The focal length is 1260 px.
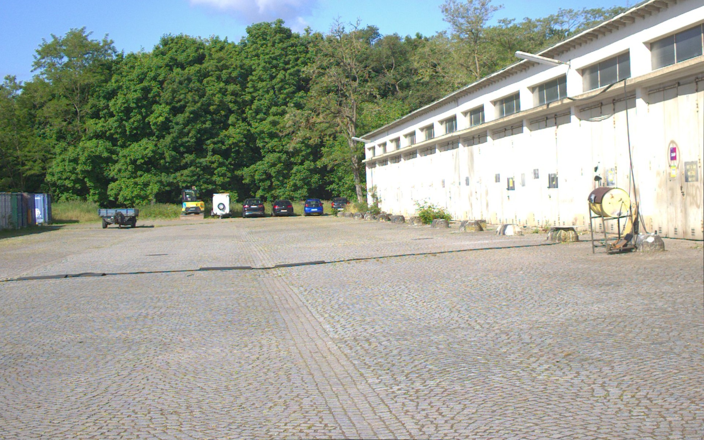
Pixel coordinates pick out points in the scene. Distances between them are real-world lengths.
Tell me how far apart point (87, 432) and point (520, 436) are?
9.27ft

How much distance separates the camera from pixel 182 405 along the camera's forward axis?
932cm

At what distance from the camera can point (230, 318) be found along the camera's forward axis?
1635 cm

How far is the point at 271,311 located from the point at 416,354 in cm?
566

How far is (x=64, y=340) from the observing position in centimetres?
1395

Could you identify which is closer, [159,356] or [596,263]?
[159,356]

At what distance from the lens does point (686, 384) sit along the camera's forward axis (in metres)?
9.33

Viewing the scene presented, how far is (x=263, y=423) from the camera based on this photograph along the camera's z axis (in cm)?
854

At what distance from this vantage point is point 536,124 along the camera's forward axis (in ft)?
142

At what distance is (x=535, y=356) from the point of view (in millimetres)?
11209

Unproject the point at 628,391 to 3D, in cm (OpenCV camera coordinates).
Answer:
(203, 127, 914)

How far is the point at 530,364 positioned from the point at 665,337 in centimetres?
198

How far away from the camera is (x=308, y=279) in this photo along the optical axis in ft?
81.8

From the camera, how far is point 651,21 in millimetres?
30885

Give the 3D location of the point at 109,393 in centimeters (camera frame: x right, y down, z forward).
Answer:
(-190, 140, 991)

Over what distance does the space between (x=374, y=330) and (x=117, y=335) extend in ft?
9.58

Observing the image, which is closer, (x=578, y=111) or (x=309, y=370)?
(x=309, y=370)

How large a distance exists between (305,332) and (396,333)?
1.26 metres

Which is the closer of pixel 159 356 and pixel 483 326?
pixel 159 356

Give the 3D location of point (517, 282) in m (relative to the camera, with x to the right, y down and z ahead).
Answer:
(2.69, 1.07, 20.19)

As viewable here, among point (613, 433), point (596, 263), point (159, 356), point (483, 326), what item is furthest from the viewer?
point (596, 263)

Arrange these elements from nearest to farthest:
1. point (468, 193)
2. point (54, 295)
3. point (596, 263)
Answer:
point (54, 295)
point (596, 263)
point (468, 193)

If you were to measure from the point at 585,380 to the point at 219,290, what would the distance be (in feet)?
42.2
